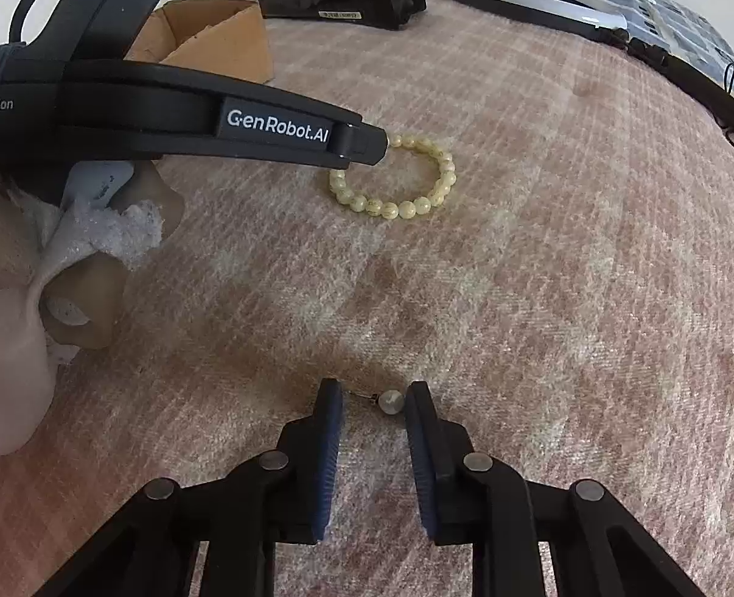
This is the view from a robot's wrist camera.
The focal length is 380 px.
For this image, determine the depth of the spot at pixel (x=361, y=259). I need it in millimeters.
153

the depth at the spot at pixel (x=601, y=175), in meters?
0.170

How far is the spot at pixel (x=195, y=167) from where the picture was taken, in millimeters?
194

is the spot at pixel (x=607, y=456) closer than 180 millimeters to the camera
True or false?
True.

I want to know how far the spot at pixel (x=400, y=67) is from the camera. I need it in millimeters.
231

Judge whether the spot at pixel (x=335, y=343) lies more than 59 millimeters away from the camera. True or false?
True.

